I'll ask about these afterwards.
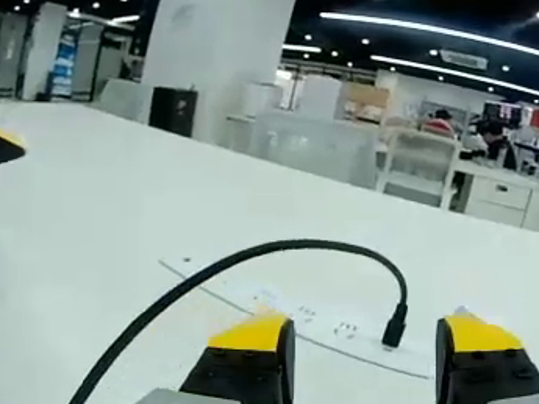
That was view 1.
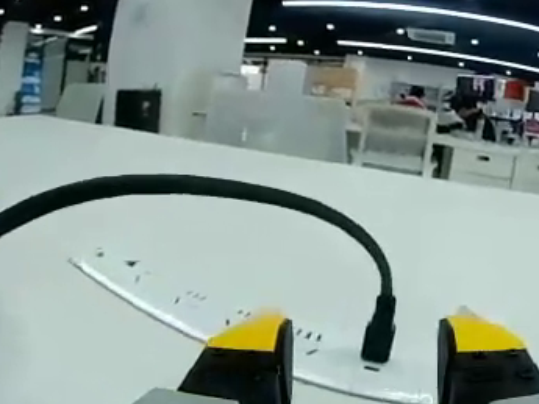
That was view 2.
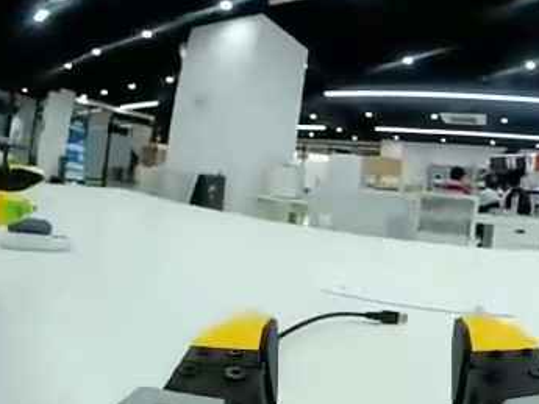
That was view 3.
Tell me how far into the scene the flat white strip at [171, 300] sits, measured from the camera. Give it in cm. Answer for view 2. 23 cm
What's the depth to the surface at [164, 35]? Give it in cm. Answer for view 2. 247 cm
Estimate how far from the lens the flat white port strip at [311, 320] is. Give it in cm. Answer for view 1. 30 cm
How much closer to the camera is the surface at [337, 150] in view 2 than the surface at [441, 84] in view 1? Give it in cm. 340 cm
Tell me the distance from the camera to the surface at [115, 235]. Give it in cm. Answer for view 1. 40 cm
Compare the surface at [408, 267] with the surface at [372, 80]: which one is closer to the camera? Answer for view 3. the surface at [408, 267]
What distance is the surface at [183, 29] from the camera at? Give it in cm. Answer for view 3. 388 cm
